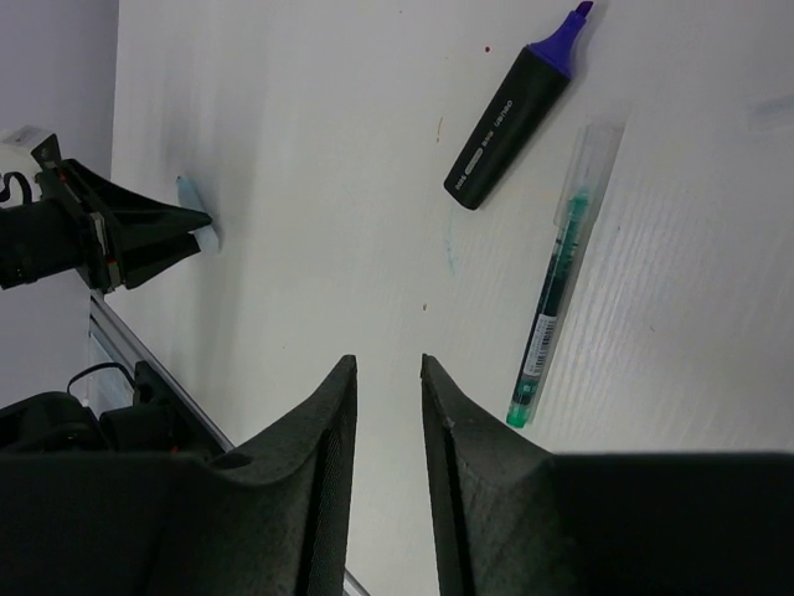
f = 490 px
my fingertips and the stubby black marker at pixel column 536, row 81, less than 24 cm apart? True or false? True.
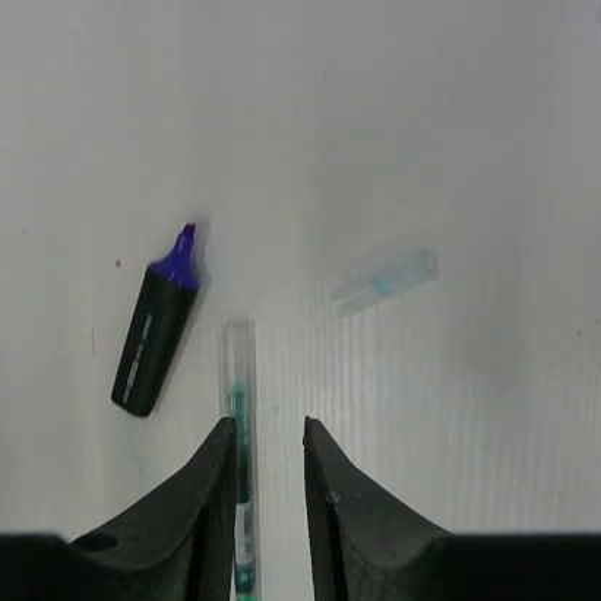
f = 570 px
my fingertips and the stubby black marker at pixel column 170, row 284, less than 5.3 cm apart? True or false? False.
